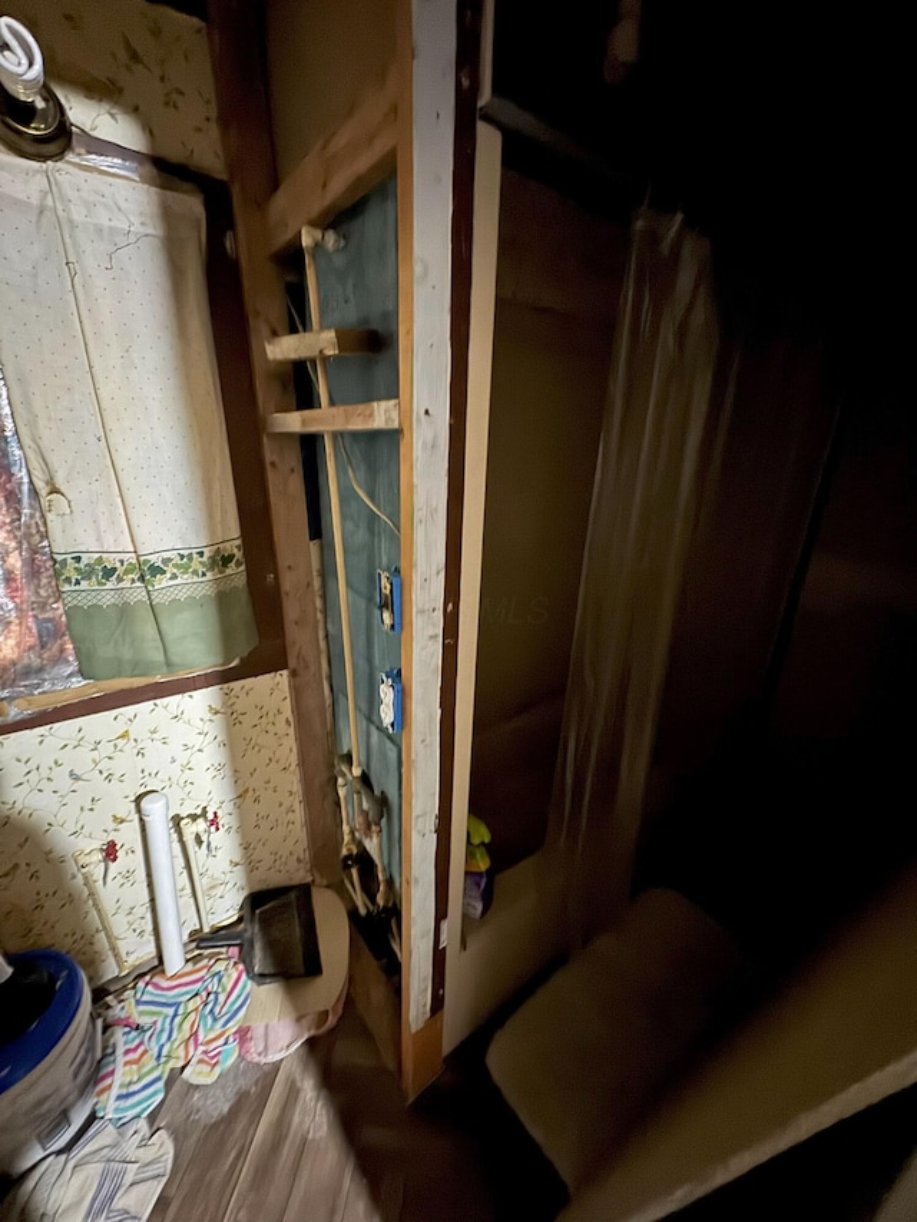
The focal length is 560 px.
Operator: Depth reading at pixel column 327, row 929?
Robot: 1374 millimeters.
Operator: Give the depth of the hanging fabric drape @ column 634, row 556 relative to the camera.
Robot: 1079 millimeters.
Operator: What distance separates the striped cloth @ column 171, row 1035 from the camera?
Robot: 1235 millimeters.
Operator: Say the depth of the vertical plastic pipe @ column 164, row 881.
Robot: 1232 millimeters.
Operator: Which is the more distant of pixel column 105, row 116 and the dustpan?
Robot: The dustpan.
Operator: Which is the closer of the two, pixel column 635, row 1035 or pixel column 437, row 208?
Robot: Pixel column 437, row 208.
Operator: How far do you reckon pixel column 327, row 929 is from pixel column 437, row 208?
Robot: 1467 millimeters.
